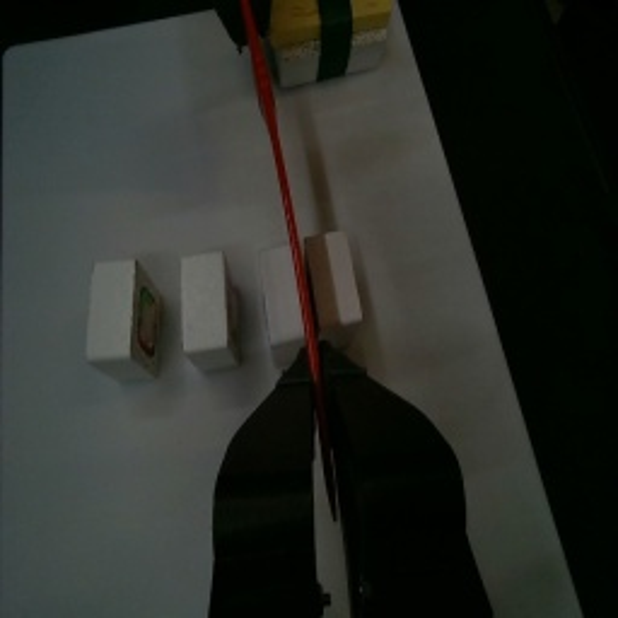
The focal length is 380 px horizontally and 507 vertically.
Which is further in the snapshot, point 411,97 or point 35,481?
point 411,97

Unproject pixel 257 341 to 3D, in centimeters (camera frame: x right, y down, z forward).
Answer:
(-2.9, 1.2, 21.2)

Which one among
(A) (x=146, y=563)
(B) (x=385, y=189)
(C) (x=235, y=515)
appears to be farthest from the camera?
(B) (x=385, y=189)

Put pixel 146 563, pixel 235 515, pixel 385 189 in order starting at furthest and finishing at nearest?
pixel 385 189, pixel 146 563, pixel 235 515

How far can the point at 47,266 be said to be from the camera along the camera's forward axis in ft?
0.706

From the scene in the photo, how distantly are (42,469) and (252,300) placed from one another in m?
0.125

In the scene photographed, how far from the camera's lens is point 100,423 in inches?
7.80

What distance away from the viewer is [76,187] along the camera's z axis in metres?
0.227

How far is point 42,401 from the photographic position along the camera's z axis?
19.9 centimetres

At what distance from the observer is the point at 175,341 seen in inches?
8.25

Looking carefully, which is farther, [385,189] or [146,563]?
[385,189]

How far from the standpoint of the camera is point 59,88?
0.791ft

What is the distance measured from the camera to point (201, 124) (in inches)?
9.50

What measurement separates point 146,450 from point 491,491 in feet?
0.601

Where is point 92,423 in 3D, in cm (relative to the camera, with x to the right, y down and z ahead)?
(-11.4, 4.4, 19.8)

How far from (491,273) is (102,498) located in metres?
0.236

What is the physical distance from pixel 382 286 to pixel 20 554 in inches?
8.40

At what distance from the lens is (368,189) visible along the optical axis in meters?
0.237

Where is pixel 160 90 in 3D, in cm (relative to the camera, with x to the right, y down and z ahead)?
(-9.7, -10.9, 24.5)

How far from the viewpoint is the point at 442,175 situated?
242 millimetres

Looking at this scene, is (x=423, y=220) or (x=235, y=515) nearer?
(x=235, y=515)

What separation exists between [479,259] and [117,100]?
24.1cm

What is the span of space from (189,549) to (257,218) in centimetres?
14.1
